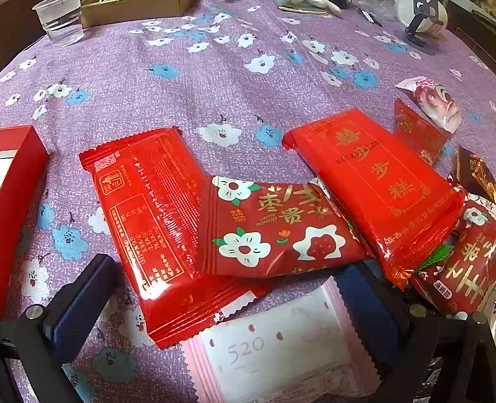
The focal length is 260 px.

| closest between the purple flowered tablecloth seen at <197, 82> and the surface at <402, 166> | The surface at <402, 166> |
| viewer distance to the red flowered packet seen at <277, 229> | 105 mm |
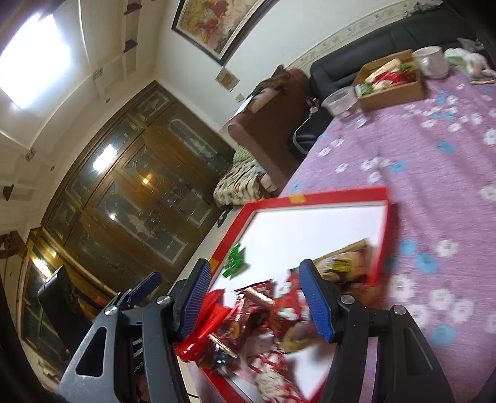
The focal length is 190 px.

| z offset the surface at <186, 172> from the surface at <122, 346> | 2944 mm |
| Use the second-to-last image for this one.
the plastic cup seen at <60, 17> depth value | 210 mm |
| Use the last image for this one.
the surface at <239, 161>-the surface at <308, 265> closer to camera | The surface at <308, 265> |
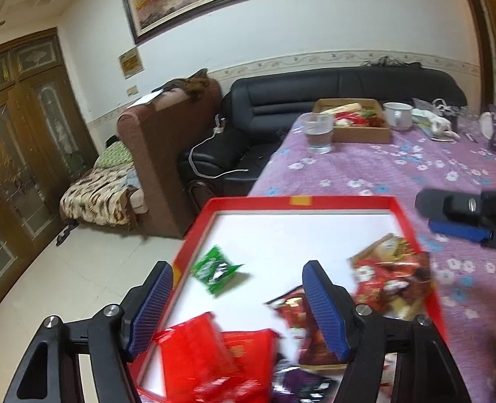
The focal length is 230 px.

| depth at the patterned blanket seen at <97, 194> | 1618 mm |
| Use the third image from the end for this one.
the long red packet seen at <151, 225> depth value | 107 mm |
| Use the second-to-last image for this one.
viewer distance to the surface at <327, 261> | 154 mm |
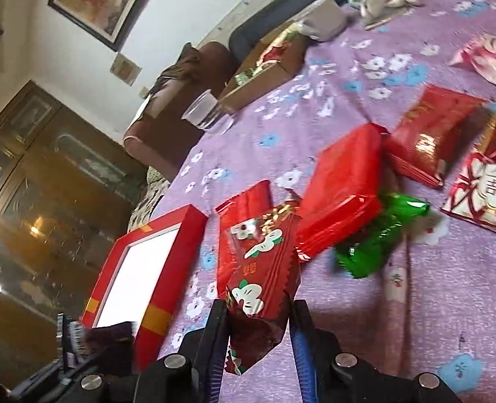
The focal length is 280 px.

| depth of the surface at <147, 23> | 1807 mm |
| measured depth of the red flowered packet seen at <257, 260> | 119 mm |
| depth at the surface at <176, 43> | 1935 mm |
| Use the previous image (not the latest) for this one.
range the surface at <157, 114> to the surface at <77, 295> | 1399 mm |
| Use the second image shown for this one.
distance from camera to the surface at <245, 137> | 1251 mm |
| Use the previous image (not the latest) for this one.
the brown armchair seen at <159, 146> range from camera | 1218 mm |
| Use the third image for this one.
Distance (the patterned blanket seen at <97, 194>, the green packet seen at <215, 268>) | 1855 mm |
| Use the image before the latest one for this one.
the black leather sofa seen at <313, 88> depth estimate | 1376 mm |
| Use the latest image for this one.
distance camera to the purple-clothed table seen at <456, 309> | 89 mm |
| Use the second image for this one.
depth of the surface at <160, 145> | 2757 mm |
